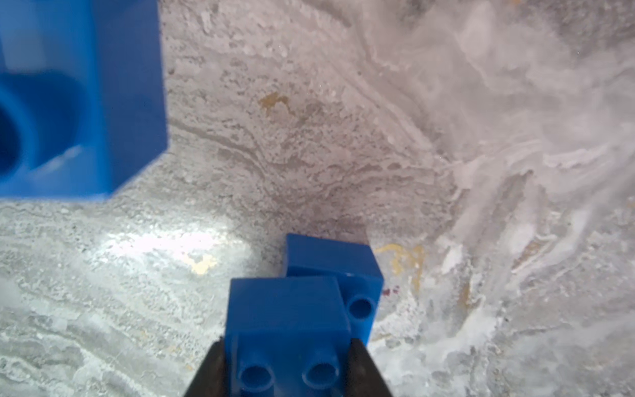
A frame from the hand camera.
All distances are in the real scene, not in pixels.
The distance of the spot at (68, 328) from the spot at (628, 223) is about 21.6 cm.
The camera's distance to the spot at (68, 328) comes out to 13.2 cm.
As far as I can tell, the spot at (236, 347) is 8.7 cm from the camera.
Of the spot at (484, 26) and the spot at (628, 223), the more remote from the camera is the spot at (628, 223).
